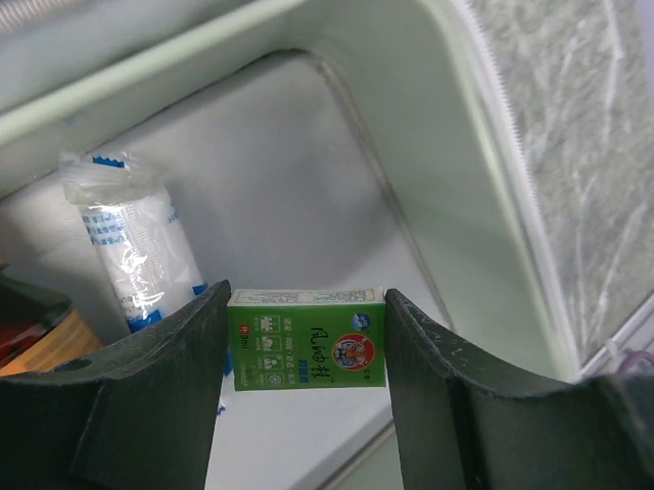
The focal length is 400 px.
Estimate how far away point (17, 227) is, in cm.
14.5
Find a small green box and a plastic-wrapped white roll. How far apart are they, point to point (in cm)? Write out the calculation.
Small green box: at (306, 356), depth ≈ 13.7 cm
Plastic-wrapped white roll: at (133, 245), depth ≈ 13.4 cm
Gap in the image plane ≈ 6.9 cm
Depth gap = 13.7 − 13.4 = 0.3 cm
Distance = √(gap in the image plane² + depth gap²) = √(6.9² + 0.3²) = 6.9 cm
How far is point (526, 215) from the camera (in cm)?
15.0
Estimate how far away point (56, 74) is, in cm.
8.4
